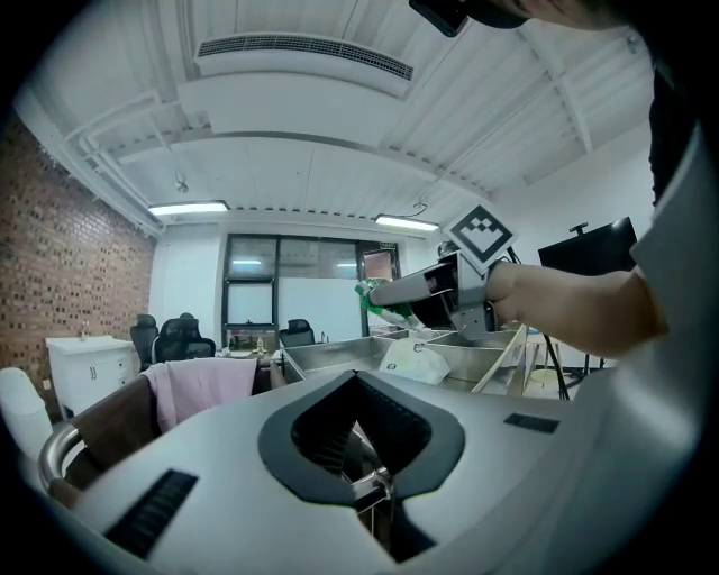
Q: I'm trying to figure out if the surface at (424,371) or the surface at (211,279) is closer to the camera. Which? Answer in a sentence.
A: The surface at (424,371) is closer.
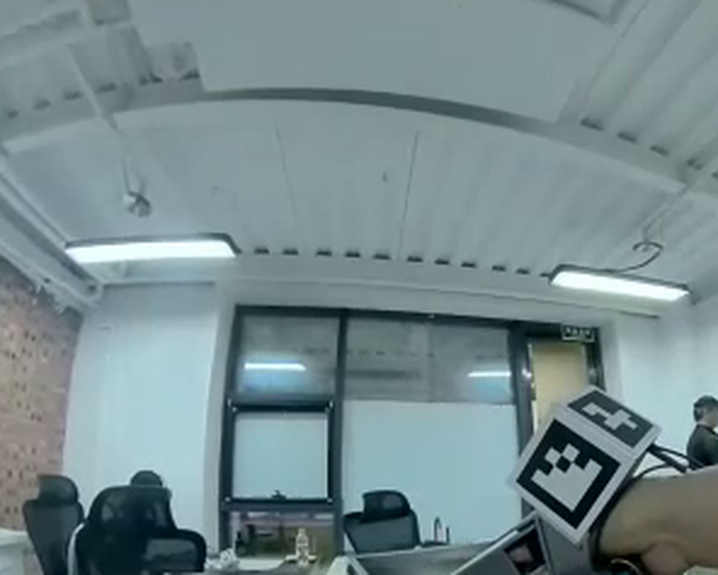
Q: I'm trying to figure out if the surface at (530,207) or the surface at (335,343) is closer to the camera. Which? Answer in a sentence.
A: The surface at (530,207) is closer.
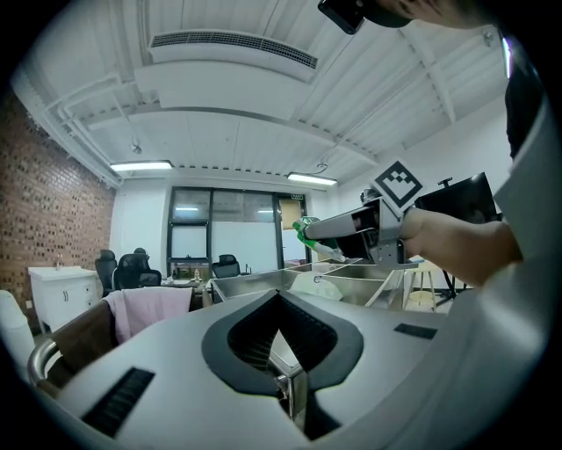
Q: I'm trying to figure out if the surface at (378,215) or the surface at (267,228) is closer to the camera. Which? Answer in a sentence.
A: The surface at (378,215) is closer.
